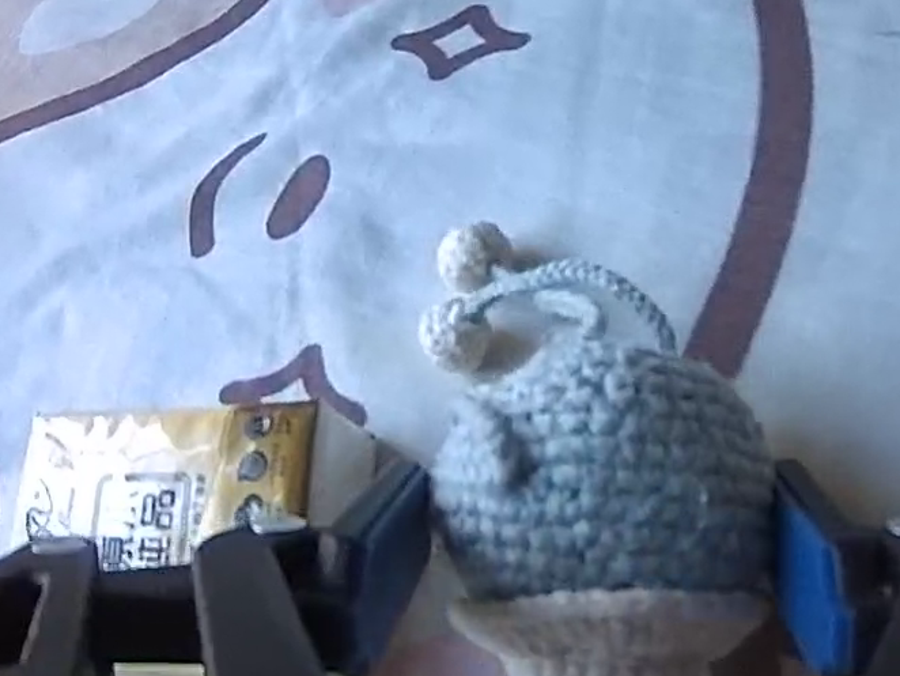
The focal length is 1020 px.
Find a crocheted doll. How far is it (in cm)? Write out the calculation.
Location: (600, 483)
Edge pixels: (434, 495), (772, 469)
Apparent span = √((772 - 434)² + (495 - 469)²) = 339 px
Physical span ≈ 4.3 cm
Depth = focal length · physical span / apparent span = 1020 · 4.3 / 339 = 12.9 cm
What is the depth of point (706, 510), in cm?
12.0
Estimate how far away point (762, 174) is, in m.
0.213
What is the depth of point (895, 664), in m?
0.070
